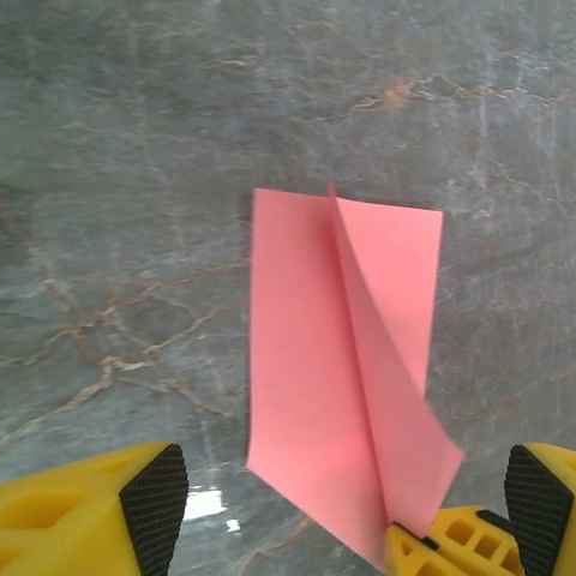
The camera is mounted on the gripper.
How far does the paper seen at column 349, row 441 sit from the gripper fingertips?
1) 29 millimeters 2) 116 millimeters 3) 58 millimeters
2

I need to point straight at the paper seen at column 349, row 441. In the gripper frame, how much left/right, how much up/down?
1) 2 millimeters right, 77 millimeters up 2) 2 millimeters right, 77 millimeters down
2

